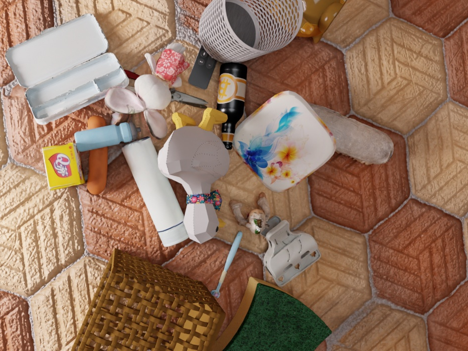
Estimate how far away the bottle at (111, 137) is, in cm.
91.3
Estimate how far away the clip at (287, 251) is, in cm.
101.4
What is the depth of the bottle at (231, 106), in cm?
98.7
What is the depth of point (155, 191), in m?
0.93
